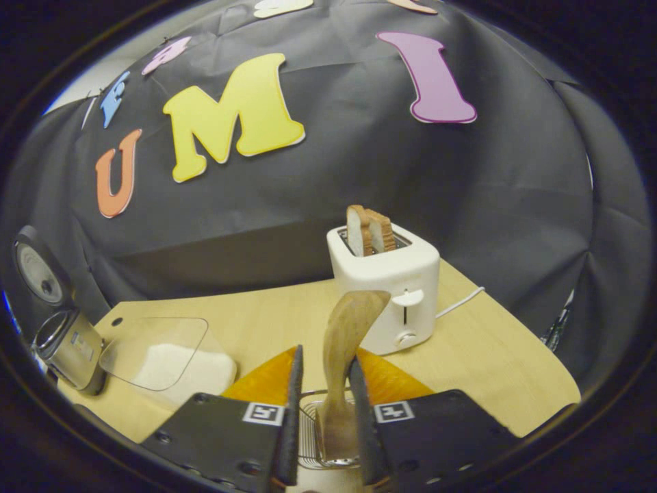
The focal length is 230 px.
Pixel (427, 128) is at a depth of 37.0 cm.
The direct distance between pixel (446, 179) and pixel (356, 177) works out to 20.2 cm.
The distance from the camera to pixel (446, 179) is 42.9 cm.
In camera coordinates, pixel (209, 136) has a depth of 40.9 cm.
Along the camera's viewing axis, pixel (356, 177) is 43.0 cm out.
Looking through the camera, pixel (311, 211) is about 46.1 cm away.
The depth of pixel (267, 202) is 45.7 cm.
